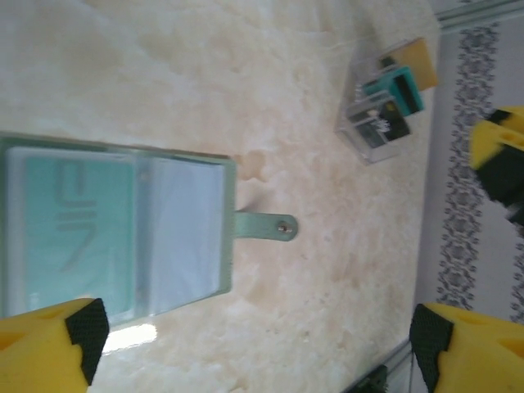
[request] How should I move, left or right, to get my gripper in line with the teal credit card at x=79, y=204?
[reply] Left
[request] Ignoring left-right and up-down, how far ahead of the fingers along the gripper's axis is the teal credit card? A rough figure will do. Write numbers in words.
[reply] Eight centimetres
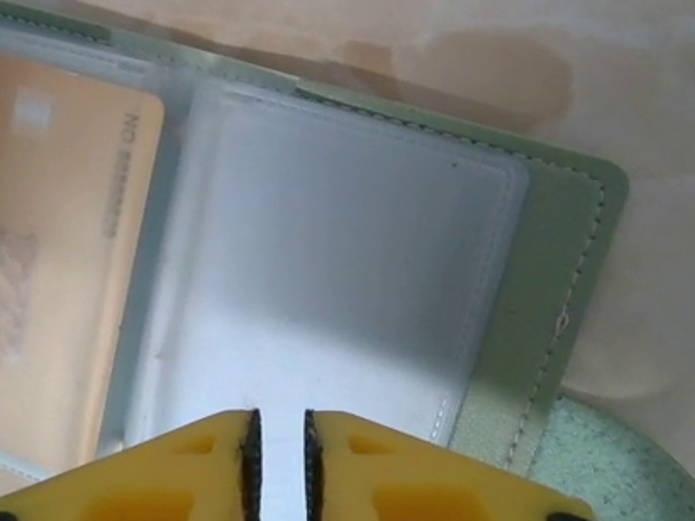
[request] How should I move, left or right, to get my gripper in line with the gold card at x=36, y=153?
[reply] Left
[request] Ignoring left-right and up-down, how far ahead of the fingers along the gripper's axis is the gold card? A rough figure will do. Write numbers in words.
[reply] Six centimetres
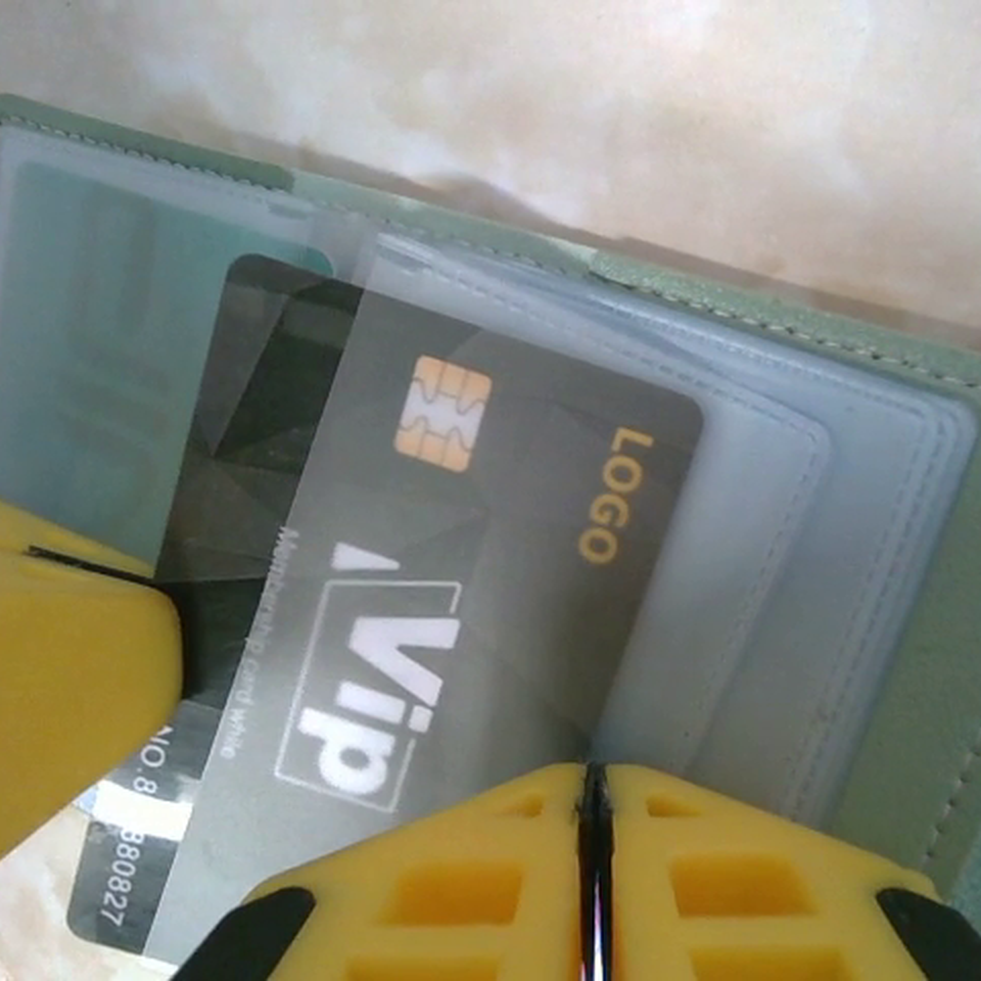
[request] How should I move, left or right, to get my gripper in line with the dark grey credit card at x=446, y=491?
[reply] Left
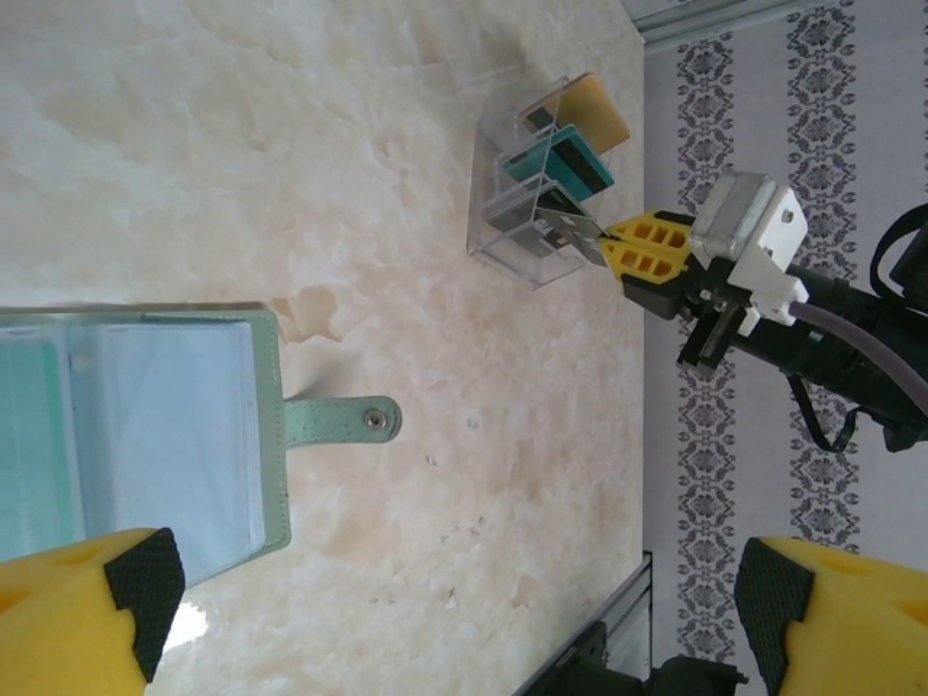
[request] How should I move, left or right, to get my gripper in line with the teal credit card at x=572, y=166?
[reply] Right
